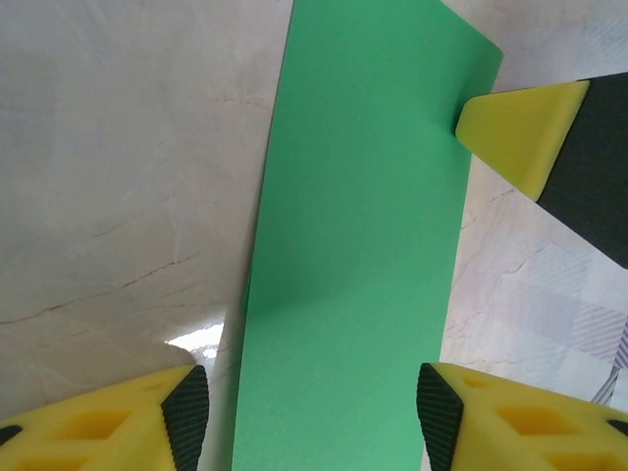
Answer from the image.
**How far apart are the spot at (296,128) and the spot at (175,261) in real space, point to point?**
4.3 cm

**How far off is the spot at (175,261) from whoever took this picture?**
8.2 cm

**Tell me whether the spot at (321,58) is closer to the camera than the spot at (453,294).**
Yes

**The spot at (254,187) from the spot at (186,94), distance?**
2.5 cm

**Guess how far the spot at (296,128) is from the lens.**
9.4 cm

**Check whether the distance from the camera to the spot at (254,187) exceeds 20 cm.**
No

